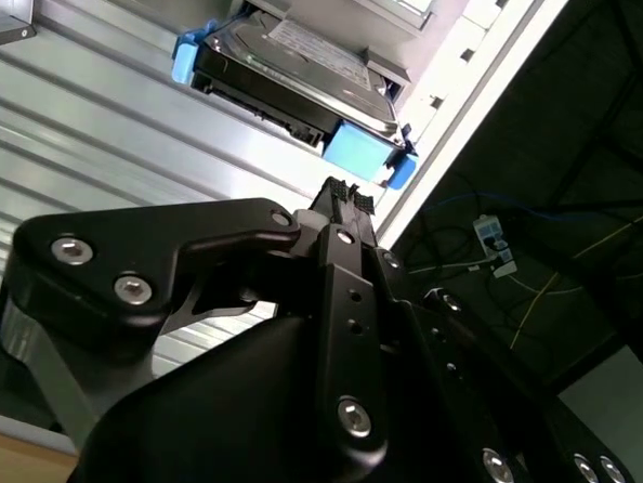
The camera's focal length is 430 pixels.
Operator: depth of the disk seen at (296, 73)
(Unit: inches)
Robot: 7.6
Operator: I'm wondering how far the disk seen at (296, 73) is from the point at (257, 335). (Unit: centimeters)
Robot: 14.5
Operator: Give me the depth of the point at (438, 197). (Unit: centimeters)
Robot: 128.7
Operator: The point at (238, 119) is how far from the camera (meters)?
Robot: 0.350
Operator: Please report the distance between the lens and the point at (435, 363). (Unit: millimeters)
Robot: 84
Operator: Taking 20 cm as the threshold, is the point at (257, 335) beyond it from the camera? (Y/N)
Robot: N
